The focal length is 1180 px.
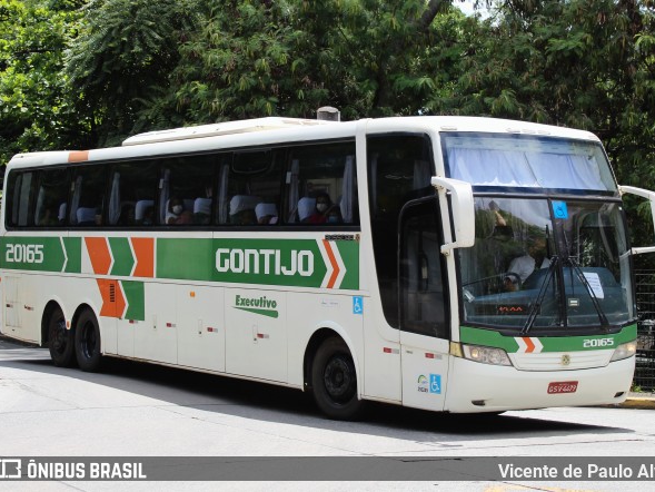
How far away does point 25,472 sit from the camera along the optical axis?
9.90 metres

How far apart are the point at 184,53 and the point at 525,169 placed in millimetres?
12104

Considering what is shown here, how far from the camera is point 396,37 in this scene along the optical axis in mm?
22134

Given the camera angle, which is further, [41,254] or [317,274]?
[41,254]

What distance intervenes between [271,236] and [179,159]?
2877 mm

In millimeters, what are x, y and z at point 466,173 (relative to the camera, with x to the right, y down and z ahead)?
(1487, -779, 12586)

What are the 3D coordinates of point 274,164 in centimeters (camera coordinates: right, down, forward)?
(-69, -105, 1518)

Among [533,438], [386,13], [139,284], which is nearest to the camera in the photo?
[533,438]

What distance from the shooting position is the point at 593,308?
12.8 m

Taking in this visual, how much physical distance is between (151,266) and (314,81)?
6.51 metres

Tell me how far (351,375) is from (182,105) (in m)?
11.8

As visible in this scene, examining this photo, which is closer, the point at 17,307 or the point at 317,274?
the point at 317,274

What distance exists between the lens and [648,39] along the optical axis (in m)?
18.4

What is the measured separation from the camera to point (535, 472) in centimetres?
979

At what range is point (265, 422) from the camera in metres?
13.7

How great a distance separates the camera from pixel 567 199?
1294 centimetres

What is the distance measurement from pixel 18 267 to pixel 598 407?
10744mm

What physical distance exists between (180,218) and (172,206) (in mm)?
320

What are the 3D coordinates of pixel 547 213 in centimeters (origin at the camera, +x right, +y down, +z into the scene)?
(238, -35, 1273)

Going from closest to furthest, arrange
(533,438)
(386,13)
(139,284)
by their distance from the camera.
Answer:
(533,438) < (139,284) < (386,13)

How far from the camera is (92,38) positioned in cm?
2592

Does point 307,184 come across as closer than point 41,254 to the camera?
Yes

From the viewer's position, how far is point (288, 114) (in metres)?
22.5
